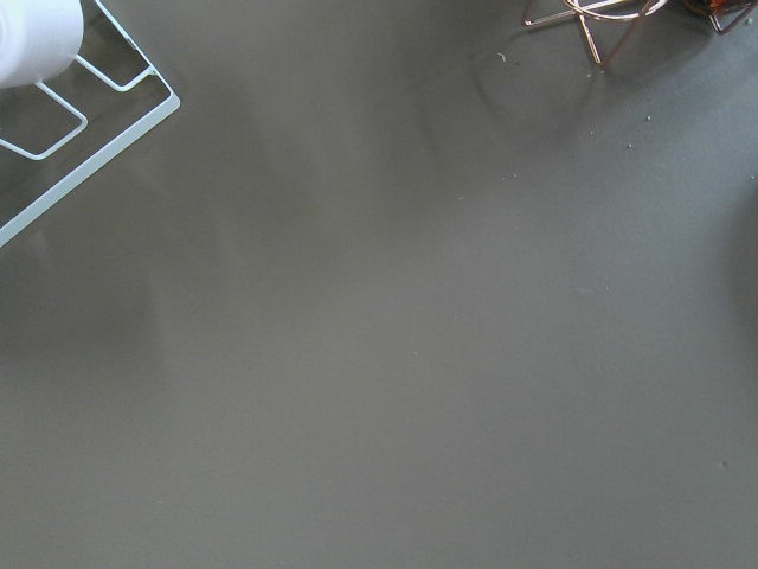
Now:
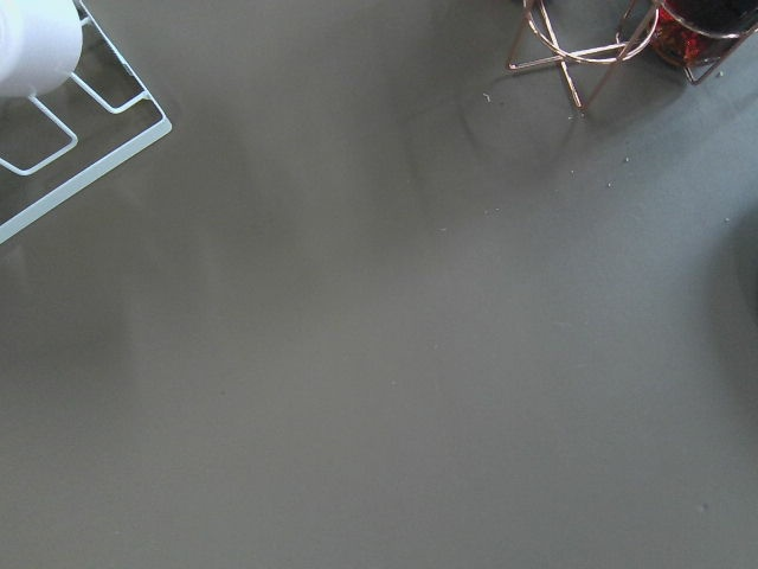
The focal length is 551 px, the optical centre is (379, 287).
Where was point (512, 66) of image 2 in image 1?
[527, 22]
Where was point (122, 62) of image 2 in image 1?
[125, 36]
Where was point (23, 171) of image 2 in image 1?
[35, 155]
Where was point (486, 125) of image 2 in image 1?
[501, 86]
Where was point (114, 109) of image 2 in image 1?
[121, 87]
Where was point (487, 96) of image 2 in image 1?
[502, 56]
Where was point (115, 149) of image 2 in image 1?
[126, 129]
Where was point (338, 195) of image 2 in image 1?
[352, 167]
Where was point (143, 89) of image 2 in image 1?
[149, 64]
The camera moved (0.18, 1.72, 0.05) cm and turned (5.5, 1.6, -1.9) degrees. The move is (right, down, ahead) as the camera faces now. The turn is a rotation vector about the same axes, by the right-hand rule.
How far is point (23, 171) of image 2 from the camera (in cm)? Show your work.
In image 1: (35, 155)
Lens distortion: small
Corrected for the turn = (35, 155) rotated by (-5.5, -1.6, 1.9) degrees = (24, 197)
Disparity in y = 197 − 171 = 26 px
Pixels from centre = 197 − 287 = -90 px
Depth = (focal length × move down − pixels from centre × move ahead) ÷ disparity = (551 × 1.72 − (-90) × 0.05) ÷ 26 = (947.72 − (-4.5)) ÷ 26 = 952.22 ÷ 26 = 36.6 cm
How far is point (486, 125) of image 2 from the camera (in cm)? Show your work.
In image 1: (501, 86)
Lens distortion: small
Corrected for the turn = (501, 86) rotated by (-5.5, -1.6, 1.9) degrees = (487, 149)
Disparity in y = 149 − 125 = 24 px
Pixels from centre = 149 − 287 = -138 px
Depth = (focal length × move down − pixels from centre × move ahead) ÷ disparity = (551 × 1.72 − (-138) × 0.05) ÷ 24 = (947.72 − (-6.9)) ÷ 24 = 954.62 ÷ 24 = 39.8 cm
